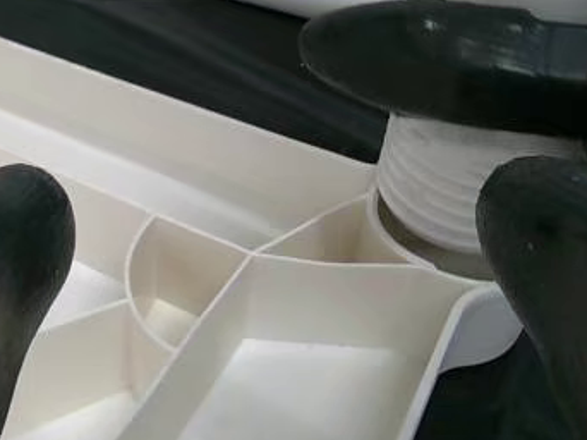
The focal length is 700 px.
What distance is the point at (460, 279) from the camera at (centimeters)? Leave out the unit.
20.6
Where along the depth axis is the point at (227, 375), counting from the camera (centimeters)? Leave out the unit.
22.0
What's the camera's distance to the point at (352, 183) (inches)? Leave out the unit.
10.0
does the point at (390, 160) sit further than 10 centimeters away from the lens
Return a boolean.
true
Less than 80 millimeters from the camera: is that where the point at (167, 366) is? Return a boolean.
false
